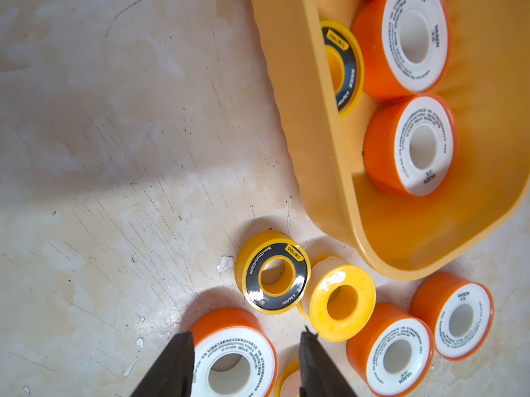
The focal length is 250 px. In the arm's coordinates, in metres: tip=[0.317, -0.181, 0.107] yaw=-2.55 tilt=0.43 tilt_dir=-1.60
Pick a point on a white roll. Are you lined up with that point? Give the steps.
White roll: at (230, 377)
Going straight down, the gripper lands at: (206, 266)
Offset right in the picture ≈ 0.013 m
Offset up in the picture ≈ -0.072 m
Picture right, in the arm's axes = (cos(yaw), sin(yaw)) = (cos(-2.55), sin(-2.55)) = (-0.830, -0.558)
Picture up, in the arm's axes = (-sin(yaw), cos(yaw)) = (0.558, -0.830)
Move = offset right × picture right + offset up × picture up = 0.013 × (-0.830, -0.558) + (-0.072) × (0.558, -0.830) = (-0.051, 0.053) m
Target = tip + move = (0.317, -0.181) + (-0.051, 0.053) = (0.266, -0.128) m
Distance to move = √((-0.051)² + 0.053²) = 0.074 m
Lined up (within 0.02 m)? 0.074 ≥ 0.02, so no
